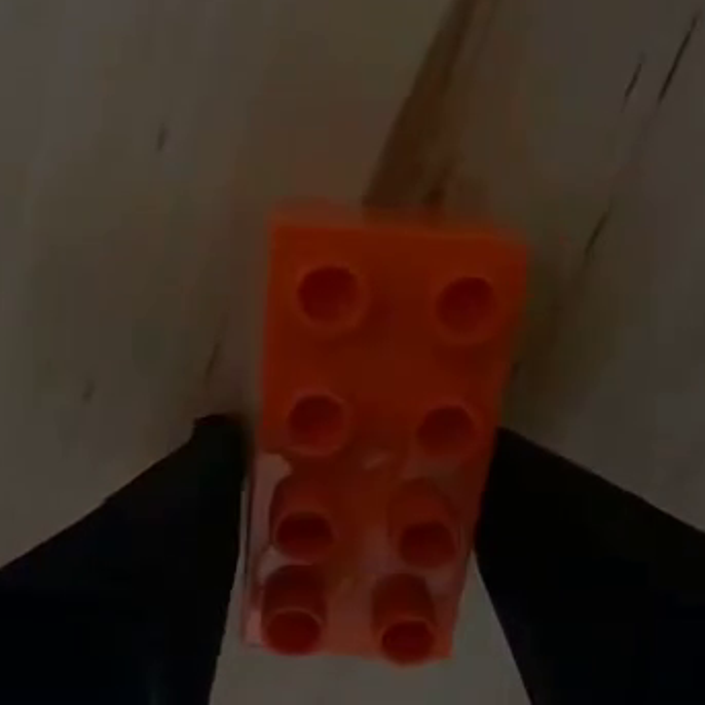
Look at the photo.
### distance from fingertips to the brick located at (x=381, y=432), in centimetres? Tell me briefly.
From the end effector fingertips to the brick located at (x=381, y=432) it is 2.4 centimetres.

